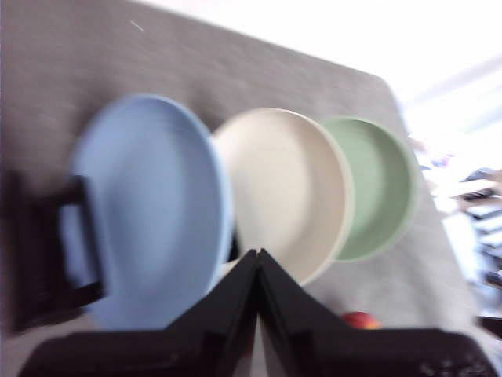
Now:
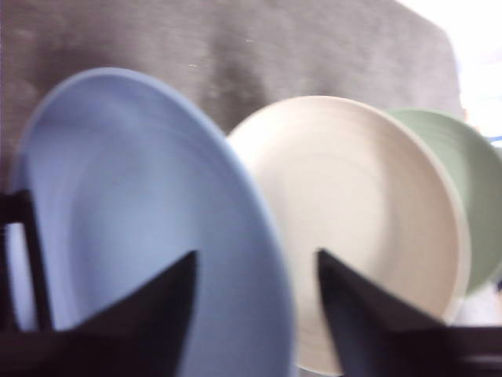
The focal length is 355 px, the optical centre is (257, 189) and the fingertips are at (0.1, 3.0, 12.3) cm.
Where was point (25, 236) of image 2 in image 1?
[81, 211]
